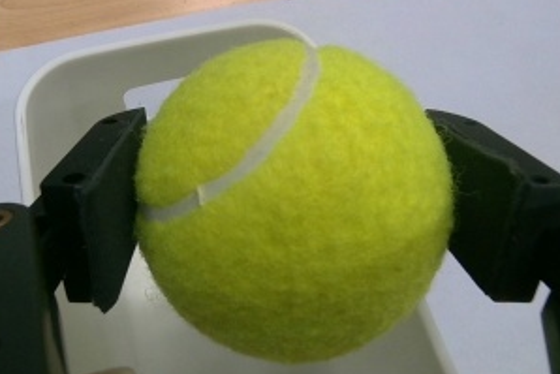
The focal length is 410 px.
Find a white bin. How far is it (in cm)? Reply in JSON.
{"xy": [140, 337], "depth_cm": 18.6}
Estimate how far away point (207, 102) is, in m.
0.08
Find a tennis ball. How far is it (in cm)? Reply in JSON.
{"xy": [294, 175], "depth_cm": 7.1}
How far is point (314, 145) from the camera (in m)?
0.07
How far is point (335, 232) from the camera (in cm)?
7.1
